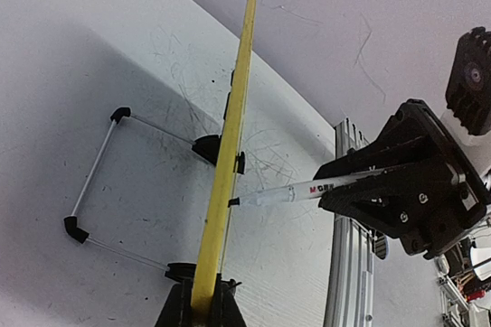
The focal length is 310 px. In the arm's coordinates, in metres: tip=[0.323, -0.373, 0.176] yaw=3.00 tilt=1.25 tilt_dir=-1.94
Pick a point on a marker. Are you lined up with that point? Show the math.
Marker: at (310, 190)
Going straight down, the gripper lands at: (83, 324)
Gap right in the image ≈ 0.067 m
Gap up in the image ≈ 0.061 m
Image right, in the arm's axes = (cos(yaw), sin(yaw)) = (cos(3.00), sin(3.00)) = (-0.990, 0.141)
Image up, in the arm's axes = (-sin(yaw), cos(yaw)) = (-0.141, -0.990)
Move = gap right × image right + gap up × image up = 0.067 × (-0.990, 0.141) + 0.061 × (-0.141, -0.990) = (-0.075, -0.051) m
Goal = tip + move = (0.323, -0.373) + (-0.075, -0.051) = (0.248, -0.424) m
Length of the move = √((-0.075)² + (-0.051)²) = 0.091 m
Lined up (within 0.02 m)? 0.091 ≥ 0.02, so no
